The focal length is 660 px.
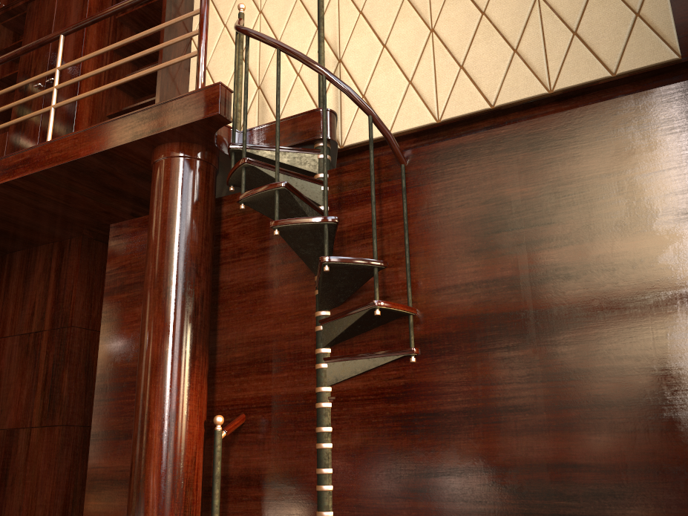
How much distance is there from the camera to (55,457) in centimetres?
398

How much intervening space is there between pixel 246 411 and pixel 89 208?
1.72 meters

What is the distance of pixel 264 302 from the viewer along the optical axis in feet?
10.3

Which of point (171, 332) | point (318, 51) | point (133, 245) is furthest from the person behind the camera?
point (133, 245)

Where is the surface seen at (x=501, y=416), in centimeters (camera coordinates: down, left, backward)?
(59, -59, -247)

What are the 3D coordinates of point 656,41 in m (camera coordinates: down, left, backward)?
(-1.03, -1.49, -3.11)

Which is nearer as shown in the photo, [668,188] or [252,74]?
[668,188]

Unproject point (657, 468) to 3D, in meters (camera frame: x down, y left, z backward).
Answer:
(0.70, -1.04, -2.18)

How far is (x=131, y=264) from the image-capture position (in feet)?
11.9

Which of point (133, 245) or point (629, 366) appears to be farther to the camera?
point (133, 245)

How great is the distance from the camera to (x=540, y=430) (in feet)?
7.83

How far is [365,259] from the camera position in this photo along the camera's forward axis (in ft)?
8.58

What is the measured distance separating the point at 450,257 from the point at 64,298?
9.09 ft

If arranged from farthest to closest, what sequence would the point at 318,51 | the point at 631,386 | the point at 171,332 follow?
the point at 318,51, the point at 171,332, the point at 631,386

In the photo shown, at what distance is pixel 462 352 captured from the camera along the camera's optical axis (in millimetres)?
2604

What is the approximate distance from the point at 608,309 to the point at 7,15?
5.06 metres

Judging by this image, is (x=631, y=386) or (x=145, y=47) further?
(x=145, y=47)

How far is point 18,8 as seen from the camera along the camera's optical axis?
16.9 ft

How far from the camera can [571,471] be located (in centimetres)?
230

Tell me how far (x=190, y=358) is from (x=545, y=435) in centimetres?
150

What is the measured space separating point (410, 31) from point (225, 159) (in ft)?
4.50

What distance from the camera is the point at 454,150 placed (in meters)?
2.85

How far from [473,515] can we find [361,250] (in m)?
1.18
